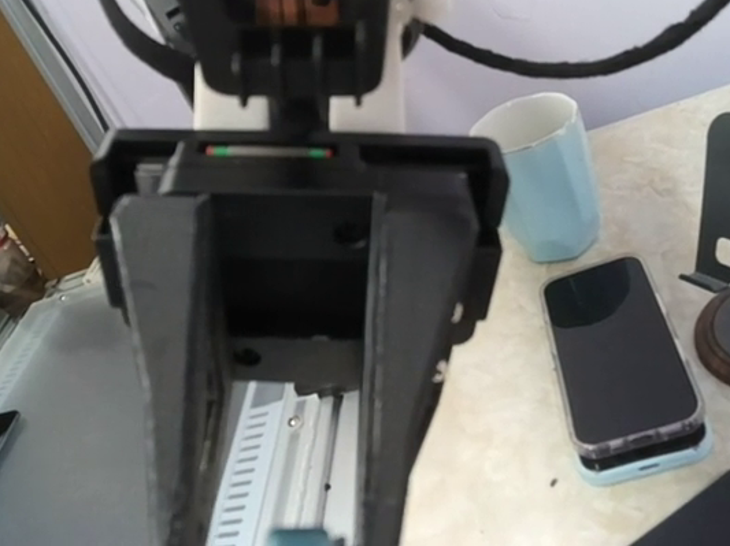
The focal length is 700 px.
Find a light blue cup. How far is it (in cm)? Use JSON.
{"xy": [548, 177], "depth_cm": 46.5}
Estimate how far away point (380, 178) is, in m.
0.152
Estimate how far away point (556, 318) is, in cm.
43.7
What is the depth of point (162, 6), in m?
0.292
